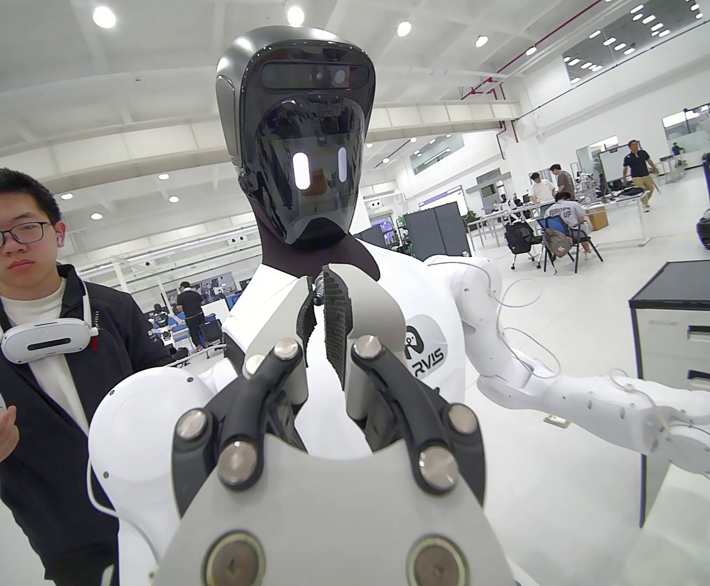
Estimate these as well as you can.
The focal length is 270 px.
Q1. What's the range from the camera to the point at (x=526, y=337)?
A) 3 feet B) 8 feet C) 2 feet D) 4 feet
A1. B) 8 feet

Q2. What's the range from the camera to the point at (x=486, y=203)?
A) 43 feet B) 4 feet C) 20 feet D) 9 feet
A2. C) 20 feet

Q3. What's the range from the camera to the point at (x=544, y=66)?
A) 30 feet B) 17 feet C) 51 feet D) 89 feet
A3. B) 17 feet

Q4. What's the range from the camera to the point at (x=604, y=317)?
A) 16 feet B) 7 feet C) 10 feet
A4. B) 7 feet

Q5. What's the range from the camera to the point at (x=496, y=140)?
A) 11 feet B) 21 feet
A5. B) 21 feet

